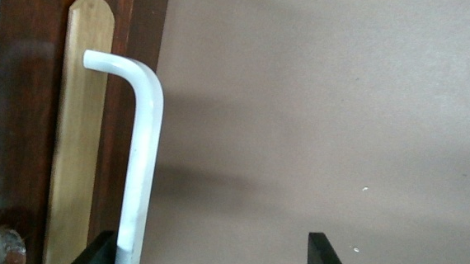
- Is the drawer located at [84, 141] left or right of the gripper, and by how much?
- 6.3 cm left
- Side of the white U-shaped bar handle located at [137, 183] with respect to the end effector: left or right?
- left
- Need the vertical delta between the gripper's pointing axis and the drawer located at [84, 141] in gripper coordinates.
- 5.6 cm up
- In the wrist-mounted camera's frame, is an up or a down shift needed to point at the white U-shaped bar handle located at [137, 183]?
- up
